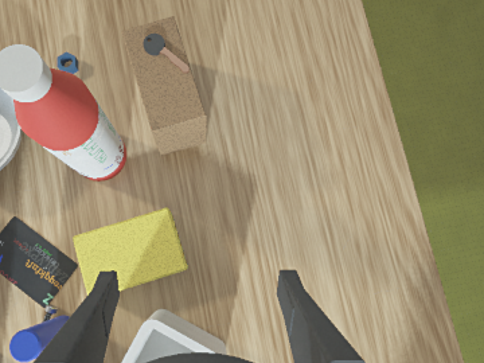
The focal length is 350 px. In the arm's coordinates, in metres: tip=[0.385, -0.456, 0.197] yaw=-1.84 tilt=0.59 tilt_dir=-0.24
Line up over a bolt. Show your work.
Bolt: pixel (50, 312)
Spot straight below the gripper: (200, 273)
Error right in the image ≈ -0.144 m
Error up in the image ≈ -0.037 m
Image right, in the arm's axes = (cos(yaw), sin(yaw)) = (cos(-1.84), sin(-1.84)) = (-0.266, -0.964)
Image up, in the arm's axes = (-sin(yaw), cos(yaw)) = (0.964, -0.266)
Move = error right × image right + error up × image up = -0.144 × (-0.266, -0.964) + (-0.037) × (0.964, -0.266) = (0.003, 0.149) m
Target = tip + move = (0.385, -0.456) + (0.003, 0.149) = (0.388, -0.307) m
Length of the move = √(0.003² + 0.149²) = 0.149 m
Lined up before the move (within 0.02 m)? 0.149 ≥ 0.02, so no
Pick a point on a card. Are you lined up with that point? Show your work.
Card: pixel (30, 261)
Spot straight below the gripper: (200, 273)
Error right in the image ≈ -0.173 m
Error up in the image ≈ 0.013 m
Image right, in the arm's axes = (cos(yaw), sin(yaw)) = (cos(-1.84), sin(-1.84)) = (-0.266, -0.964)
Image up, in the arm's axes = (-sin(yaw), cos(yaw)) = (0.964, -0.266)
Move = error right × image right + error up × image up = -0.173 × (-0.266, -0.964) + 0.013 × (0.964, -0.266) = (0.059, 0.163) m
Target = tip + move = (0.385, -0.456) + (0.059, 0.163) = (0.444, -0.293) m
Length of the move = √(0.059² + 0.163²) = 0.173 m
Lined up (within 0.02 m)? 0.173 ≥ 0.02, so no
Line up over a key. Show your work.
Key: pixel (159, 49)
Spot straight below the gripper: (200, 273)
Error right in the image ≈ -0.035 m
Error up in the image ≈ 0.197 m
Image right, in the arm's axes = (cos(yaw), sin(yaw)) = (cos(-1.84), sin(-1.84)) = (-0.266, -0.964)
Image up, in the arm's axes = (-sin(yaw), cos(yaw)) = (0.964, -0.266)
Move = error right × image right + error up × image up = -0.035 × (-0.266, -0.964) + 0.197 × (0.964, -0.266) = (0.199, -0.019) m
Target = tip + move = (0.385, -0.456) + (0.199, -0.019) = (0.584, -0.475) m
Length of the move = √(0.199² + (-0.019)²) = 0.200 m
Lined up before the move (within 0.02 m)? 0.200 ≥ 0.02, so no
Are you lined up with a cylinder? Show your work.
Cylinder: pixel (34, 339)
Spot straight below the gripper: (200, 273)
Error right in the image ≈ -0.128 m
Error up in the image ≈ -0.048 m
Image right, in the arm's axes = (cos(yaw), sin(yaw)) = (cos(-1.84), sin(-1.84)) = (-0.266, -0.964)
Image up, in the arm's axes = (-sin(yaw), cos(yaw)) = (0.964, -0.266)
Move = error right × image right + error up × image up = -0.128 × (-0.266, -0.964) + (-0.048) × (0.964, -0.266) = (-0.012, 0.136) m
Target = tip + move = (0.385, -0.456) + (-0.012, 0.136) = (0.373, -0.320) m
Length of the move = √((-0.012)² + 0.136²) = 0.137 m
Lined up (within 0.02 m)? 0.137 ≥ 0.02, so no
